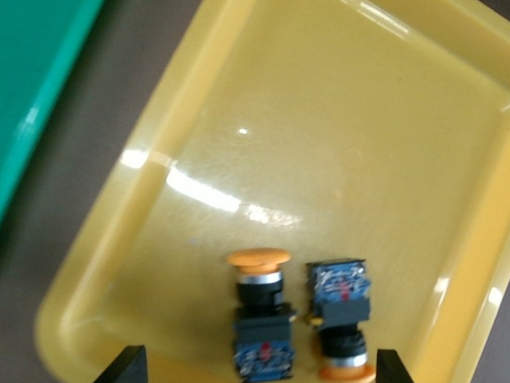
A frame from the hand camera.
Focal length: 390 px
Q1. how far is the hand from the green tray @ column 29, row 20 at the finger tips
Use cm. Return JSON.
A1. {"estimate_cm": 24.1}

